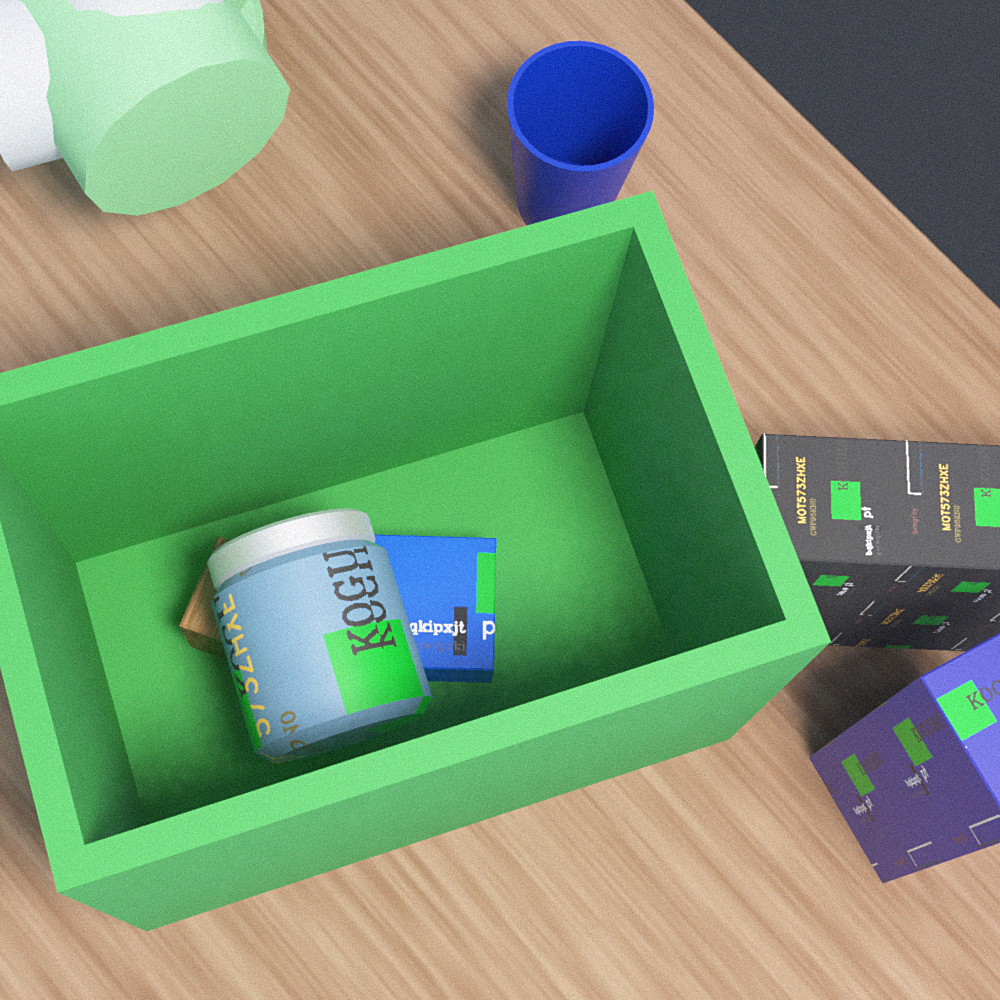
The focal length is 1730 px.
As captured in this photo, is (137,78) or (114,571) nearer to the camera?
(137,78)

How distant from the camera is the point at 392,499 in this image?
35.26 inches

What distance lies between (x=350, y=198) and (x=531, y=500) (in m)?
0.199

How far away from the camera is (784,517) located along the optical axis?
742 millimetres

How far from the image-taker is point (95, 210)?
940mm

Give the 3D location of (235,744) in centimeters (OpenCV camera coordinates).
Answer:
(-13.0, 12.1, 85.4)

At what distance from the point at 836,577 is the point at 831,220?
27.7 cm

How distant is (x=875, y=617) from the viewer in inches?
32.57

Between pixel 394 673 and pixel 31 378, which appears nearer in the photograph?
pixel 31 378

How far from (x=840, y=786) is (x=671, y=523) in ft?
0.528

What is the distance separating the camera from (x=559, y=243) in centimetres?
70.5

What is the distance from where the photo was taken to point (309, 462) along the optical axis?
85.0cm

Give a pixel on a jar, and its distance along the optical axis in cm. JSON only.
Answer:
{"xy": [316, 635], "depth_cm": 74.3}

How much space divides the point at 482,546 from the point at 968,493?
23.9 centimetres

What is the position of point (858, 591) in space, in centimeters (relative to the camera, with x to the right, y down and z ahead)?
(16.2, 4.1, 78.3)

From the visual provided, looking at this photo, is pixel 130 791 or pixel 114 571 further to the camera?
pixel 114 571

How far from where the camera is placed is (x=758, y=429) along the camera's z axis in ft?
3.020

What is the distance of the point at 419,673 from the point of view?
0.767m
